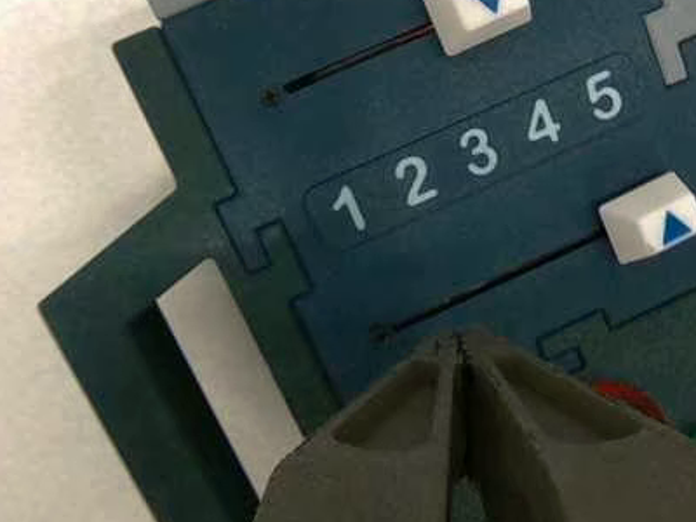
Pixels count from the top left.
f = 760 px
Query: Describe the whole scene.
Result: A dark blue and green panel lies at an angle on a pale surface, with the grey fingers of a gripper reaching in from the bottom. The panel has two white sliding knobs marked with blue triangles, each on a thin slot, with the numbers 1 to 5 printed between them. Part of a round red object is visible behind the gripper on the right.
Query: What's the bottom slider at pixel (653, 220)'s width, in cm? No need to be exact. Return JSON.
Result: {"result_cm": 2}
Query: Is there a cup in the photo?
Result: No, there isn't.
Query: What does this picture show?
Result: A robot gripper is positioned over a dark blue and green panel with white sliders and the printed numbers 1 to 5.
